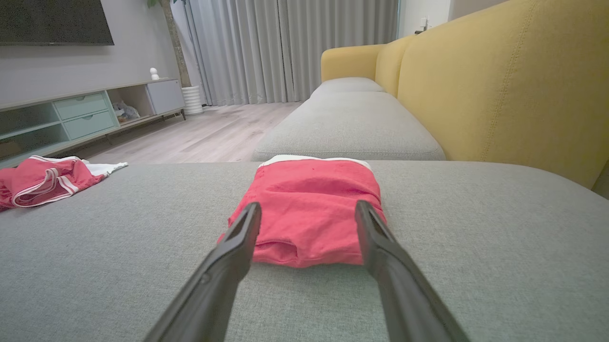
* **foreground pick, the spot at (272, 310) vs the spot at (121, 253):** the spot at (272, 310)
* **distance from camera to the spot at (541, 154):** 19.9 in
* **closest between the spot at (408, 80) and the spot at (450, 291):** the spot at (450, 291)
